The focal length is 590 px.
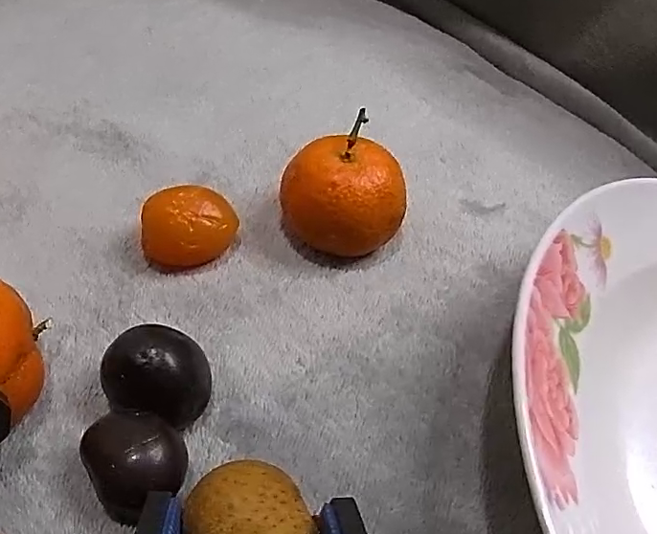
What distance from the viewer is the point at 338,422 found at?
141 mm

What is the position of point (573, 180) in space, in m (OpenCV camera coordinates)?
(0.096, -0.036, 0.216)

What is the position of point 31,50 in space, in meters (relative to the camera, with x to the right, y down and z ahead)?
(-0.139, -0.112, 0.250)

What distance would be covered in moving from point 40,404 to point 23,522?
0.032 metres

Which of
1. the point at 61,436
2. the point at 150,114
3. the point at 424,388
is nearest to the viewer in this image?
the point at 61,436

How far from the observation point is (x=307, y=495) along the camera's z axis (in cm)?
12.8

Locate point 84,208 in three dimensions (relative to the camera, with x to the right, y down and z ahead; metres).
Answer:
(-0.079, -0.021, 0.181)

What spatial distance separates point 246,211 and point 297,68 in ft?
0.295

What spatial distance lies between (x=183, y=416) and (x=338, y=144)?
88 millimetres

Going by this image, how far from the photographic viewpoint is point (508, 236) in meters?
0.190

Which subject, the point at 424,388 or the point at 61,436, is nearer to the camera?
the point at 61,436

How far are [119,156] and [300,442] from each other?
12.3 centimetres

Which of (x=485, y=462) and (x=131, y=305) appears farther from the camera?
(x=131, y=305)

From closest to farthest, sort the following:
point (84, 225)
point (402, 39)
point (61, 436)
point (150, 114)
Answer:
point (61, 436)
point (84, 225)
point (150, 114)
point (402, 39)

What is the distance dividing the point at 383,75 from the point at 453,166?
6.1cm

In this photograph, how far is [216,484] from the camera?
0.109 meters

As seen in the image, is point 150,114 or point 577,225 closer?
point 577,225

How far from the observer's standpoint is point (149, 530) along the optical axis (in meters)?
0.094

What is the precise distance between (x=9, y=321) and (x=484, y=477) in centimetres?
11.9

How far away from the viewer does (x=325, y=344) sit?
0.155 meters

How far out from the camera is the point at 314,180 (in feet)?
0.533

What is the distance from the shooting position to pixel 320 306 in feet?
0.536

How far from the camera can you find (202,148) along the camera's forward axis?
0.204m
